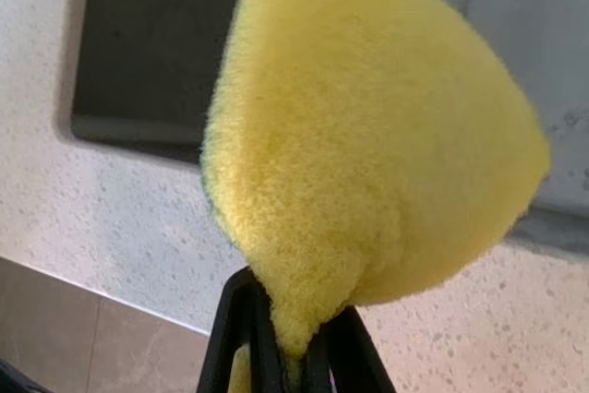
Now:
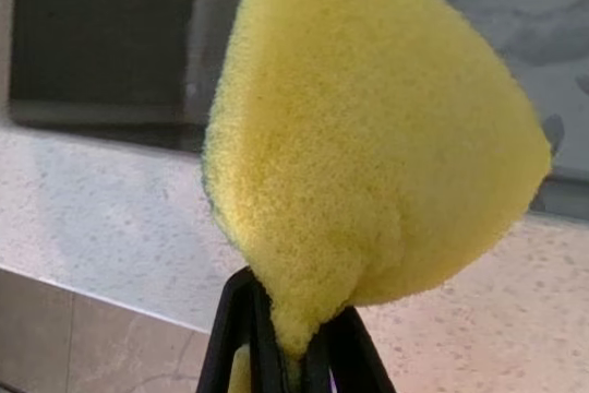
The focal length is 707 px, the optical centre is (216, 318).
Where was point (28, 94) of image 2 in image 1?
[90, 110]
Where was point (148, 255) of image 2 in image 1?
[203, 274]
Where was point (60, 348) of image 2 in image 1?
[81, 357]
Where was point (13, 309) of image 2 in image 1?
[37, 315]
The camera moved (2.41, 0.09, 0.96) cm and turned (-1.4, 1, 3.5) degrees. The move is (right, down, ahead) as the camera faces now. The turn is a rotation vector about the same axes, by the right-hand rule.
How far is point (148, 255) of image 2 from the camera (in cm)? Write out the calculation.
In image 1: (203, 274)
Lens distortion: small
With the camera's turn undone = (203, 274) rotated by (1.4, -1, -3.5) degrees = (187, 258)
Disparity in x = 187 - 148 = 39 px
Pixels from centre = 187 - 216 = -29 px
Depth = (focal length × move right - pixels from centre × move ahead) / disparity = (707 × 2.41 - (-29) × 0.96) / 39 = (1703.87 - (-27.84)) / 39 = 1731.71 / 39 = 44.4 cm
